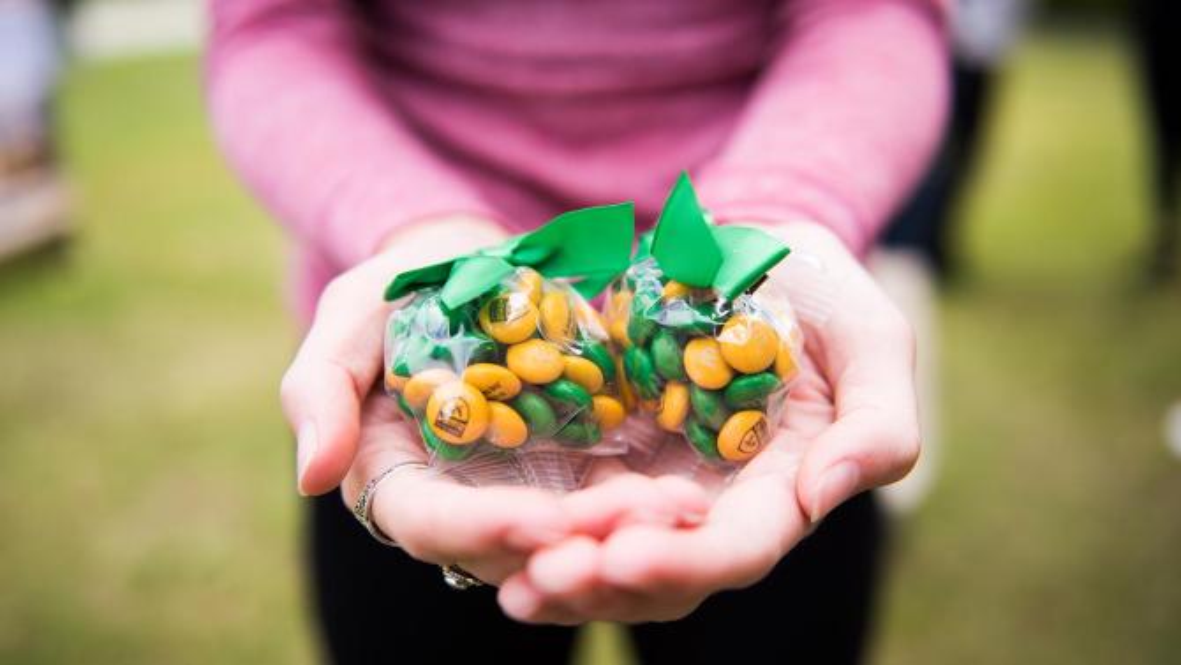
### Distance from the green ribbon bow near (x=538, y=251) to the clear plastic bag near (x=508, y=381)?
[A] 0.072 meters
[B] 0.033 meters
B

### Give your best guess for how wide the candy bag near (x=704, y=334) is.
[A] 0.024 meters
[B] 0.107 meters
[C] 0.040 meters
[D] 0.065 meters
C

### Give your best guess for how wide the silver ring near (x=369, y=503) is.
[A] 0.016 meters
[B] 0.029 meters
A

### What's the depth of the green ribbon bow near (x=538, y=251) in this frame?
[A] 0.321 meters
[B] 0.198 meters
A

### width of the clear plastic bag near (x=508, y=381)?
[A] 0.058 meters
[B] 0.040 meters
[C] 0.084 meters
A

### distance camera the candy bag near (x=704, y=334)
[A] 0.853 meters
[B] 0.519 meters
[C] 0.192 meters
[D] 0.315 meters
D

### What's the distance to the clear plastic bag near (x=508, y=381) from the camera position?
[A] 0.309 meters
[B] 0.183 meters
A

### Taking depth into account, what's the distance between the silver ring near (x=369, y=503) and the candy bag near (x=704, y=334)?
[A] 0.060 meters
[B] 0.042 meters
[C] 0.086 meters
C

